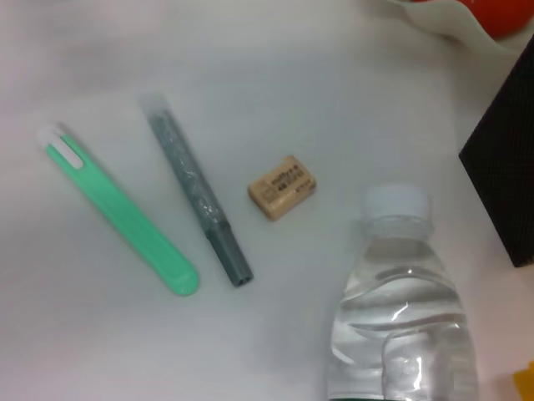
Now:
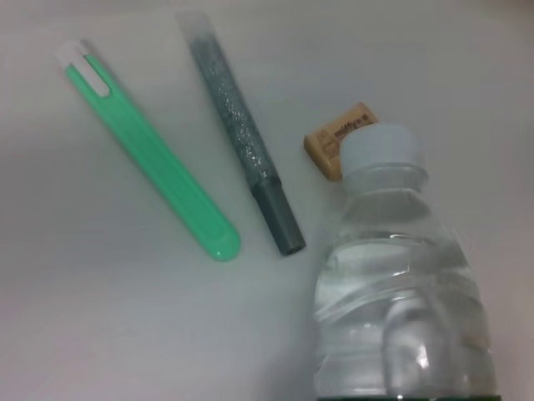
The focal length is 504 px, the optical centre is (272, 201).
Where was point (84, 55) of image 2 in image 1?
[61, 136]
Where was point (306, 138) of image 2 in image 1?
[249, 187]
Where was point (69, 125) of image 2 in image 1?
[50, 194]
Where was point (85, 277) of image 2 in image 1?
[70, 320]
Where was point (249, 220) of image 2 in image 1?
[205, 259]
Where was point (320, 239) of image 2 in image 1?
[266, 270]
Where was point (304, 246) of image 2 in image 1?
[253, 276]
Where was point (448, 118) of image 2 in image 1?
[364, 161]
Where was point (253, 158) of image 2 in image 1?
[204, 207]
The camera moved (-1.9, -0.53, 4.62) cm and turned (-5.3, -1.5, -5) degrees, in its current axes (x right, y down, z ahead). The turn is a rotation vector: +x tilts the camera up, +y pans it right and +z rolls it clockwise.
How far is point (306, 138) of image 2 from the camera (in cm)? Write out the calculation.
Same point in image 1: (249, 187)
Lens distortion: small
Without the rotation = (249, 187) rotated by (5.3, 1.5, 5) degrees = (265, 139)
Disparity in x = 265 − 306 = -41 px
Pixels from centre = 265 − 272 = -7 px
Depth = (focal length × move right − pixels from centre × move ahead) ÷ disparity = (504 × (-1.9) − (-7) × 4.62) ÷ (-41) = (-957.6 − (-32.34)) ÷ (-41) = -925.26 ÷ (-41) = 22.6 cm
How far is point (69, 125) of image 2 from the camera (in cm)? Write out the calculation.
Same point in image 1: (50, 194)
Lens distortion: small
Without the rotation = (50, 194) rotated by (5.3, 1.5, 5) degrees = (67, 129)
Disparity in y = 129 − 125 = 4 px, too small to triangulate
Depth ≈ 23.1 cm
